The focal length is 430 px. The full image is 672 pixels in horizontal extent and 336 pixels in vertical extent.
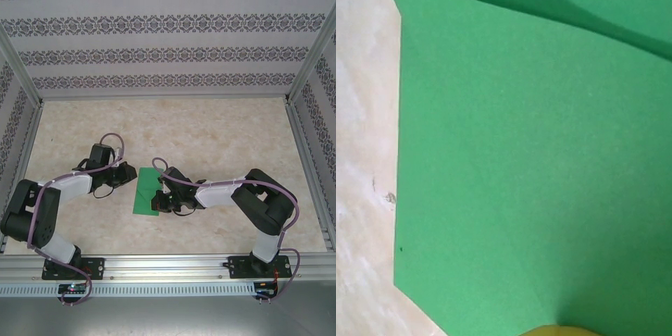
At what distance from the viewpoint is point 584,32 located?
7.0 cm

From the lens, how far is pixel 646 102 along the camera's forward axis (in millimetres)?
64

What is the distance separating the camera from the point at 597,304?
8.0 cm

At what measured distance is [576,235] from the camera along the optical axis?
8.0 centimetres

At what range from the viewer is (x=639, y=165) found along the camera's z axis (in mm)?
68

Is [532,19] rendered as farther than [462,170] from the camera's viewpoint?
No

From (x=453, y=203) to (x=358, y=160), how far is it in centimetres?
5.1

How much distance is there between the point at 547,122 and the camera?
0.263 feet

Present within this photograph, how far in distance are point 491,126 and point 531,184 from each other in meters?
0.015

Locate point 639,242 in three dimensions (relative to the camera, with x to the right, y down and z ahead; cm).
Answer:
(2.3, 1.3, 7.0)

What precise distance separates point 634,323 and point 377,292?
107mm

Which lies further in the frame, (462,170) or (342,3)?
(342,3)

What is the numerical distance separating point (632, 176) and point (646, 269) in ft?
0.054

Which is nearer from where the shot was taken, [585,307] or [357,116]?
[585,307]

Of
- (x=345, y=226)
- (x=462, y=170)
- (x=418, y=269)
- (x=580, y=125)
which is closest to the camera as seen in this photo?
(x=580, y=125)

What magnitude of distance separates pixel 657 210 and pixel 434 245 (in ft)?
0.229

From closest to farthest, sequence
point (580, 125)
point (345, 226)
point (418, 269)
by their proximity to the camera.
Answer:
1. point (580, 125)
2. point (418, 269)
3. point (345, 226)

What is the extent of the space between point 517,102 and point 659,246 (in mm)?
38

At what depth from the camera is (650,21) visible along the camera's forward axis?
2.44 inches

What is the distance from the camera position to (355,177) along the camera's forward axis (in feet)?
0.488

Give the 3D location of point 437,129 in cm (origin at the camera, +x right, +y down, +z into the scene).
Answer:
(-1.6, -0.9, 10.6)

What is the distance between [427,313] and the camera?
131 mm

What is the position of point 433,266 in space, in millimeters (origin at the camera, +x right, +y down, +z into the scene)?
(-20, 28, 122)
